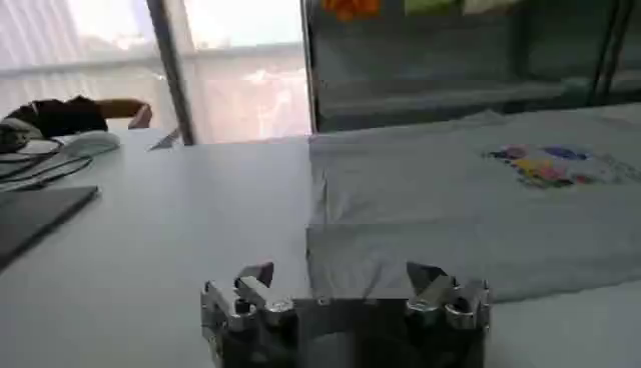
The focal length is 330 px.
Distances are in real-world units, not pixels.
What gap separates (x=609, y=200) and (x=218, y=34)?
1.665 metres

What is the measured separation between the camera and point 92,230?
1.249 ft

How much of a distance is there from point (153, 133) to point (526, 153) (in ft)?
2.487

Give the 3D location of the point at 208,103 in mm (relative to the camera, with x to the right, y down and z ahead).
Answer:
(-593, -445, 1733)

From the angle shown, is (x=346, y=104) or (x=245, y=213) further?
(x=346, y=104)

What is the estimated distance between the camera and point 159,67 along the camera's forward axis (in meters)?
1.665

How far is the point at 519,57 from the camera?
1445 millimetres

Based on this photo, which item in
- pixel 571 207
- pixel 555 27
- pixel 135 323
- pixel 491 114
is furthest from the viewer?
pixel 555 27

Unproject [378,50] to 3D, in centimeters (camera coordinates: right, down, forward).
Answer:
(24.8, -60.4, 144.4)

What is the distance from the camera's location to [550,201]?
355 mm

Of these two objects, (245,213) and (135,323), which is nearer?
(135,323)

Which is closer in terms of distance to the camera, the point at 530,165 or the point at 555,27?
the point at 530,165

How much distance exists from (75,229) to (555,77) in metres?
1.578

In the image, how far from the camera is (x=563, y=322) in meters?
0.217

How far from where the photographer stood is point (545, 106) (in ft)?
4.417

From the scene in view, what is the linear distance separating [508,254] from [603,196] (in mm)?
172

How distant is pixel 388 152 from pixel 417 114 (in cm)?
107.8

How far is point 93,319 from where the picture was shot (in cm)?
25.3

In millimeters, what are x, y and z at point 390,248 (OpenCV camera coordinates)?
(62, 54, 298)

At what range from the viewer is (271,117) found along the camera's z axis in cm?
175.2

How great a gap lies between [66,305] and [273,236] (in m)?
0.183

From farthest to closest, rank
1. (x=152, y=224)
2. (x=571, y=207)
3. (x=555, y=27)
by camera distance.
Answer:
(x=555, y=27) > (x=152, y=224) > (x=571, y=207)

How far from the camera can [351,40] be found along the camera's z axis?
4.668ft
